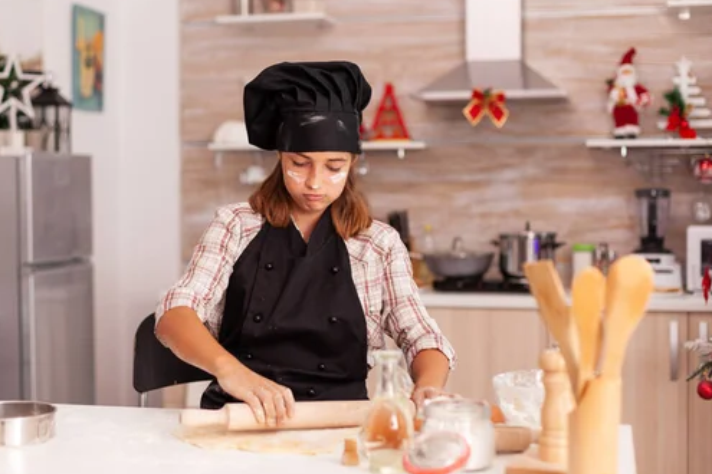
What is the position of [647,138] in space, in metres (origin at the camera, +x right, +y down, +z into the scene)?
(1.18, -0.40, 4.83)

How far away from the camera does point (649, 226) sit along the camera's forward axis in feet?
15.7

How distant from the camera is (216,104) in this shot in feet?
17.3

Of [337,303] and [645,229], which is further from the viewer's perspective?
[645,229]

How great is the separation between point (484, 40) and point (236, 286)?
2.59 metres

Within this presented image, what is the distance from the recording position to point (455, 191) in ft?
16.6

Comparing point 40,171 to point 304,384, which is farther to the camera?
point 40,171

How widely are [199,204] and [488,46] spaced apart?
146cm

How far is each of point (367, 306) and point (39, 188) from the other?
2.02 m

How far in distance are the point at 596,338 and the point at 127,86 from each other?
3958 millimetres

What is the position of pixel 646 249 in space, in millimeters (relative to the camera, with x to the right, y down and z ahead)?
(1150, 48, 4717)

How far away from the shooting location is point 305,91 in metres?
2.45

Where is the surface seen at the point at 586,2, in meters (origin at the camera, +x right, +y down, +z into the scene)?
(0.95, -0.97, 4.90)

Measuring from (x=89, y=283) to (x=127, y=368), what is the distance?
87 cm

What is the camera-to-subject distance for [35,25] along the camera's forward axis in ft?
15.4

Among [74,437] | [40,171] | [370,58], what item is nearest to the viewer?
[74,437]

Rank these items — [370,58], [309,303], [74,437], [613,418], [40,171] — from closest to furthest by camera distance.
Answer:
[613,418] → [74,437] → [309,303] → [40,171] → [370,58]

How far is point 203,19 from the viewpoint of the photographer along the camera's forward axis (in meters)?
5.25

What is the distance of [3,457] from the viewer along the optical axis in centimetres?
198

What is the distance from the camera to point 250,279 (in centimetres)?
257

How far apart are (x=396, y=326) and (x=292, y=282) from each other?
9.9 inches

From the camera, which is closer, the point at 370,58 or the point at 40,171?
the point at 40,171

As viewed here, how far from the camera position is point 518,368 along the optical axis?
14.7ft
